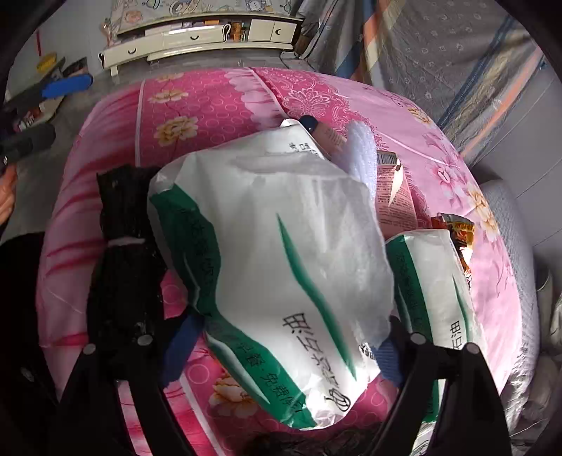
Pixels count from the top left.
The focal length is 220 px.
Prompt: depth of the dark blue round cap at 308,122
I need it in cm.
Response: 19.9

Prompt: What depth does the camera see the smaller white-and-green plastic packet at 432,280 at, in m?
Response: 0.121

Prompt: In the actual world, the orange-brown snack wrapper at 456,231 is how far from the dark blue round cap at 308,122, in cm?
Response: 19.4

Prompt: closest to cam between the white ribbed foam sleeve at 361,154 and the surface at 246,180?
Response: surface at 246,180

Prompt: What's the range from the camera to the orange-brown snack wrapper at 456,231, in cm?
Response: 17.1

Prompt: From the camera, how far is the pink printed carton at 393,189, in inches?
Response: 7.2

